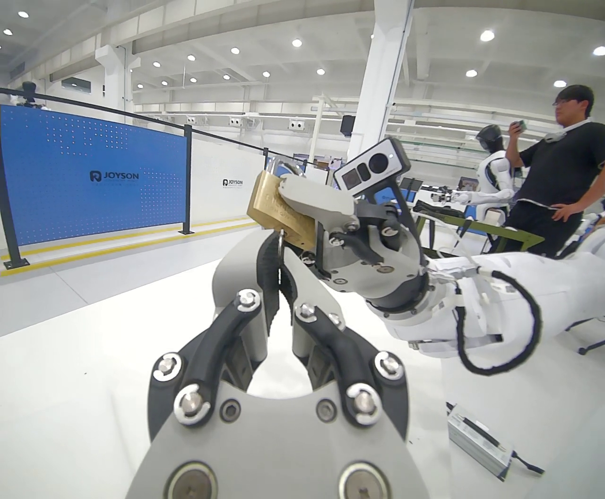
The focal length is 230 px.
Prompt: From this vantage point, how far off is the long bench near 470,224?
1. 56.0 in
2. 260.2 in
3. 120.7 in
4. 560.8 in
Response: 1

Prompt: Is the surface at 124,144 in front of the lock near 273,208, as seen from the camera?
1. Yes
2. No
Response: 2

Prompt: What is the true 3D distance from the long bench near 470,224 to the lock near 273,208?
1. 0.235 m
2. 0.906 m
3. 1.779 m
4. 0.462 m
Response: 3

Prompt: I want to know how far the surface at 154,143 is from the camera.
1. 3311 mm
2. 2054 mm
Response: 2

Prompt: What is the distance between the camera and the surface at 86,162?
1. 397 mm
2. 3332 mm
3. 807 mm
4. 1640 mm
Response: 4

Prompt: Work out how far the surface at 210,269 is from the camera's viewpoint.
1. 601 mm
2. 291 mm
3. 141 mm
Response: 1

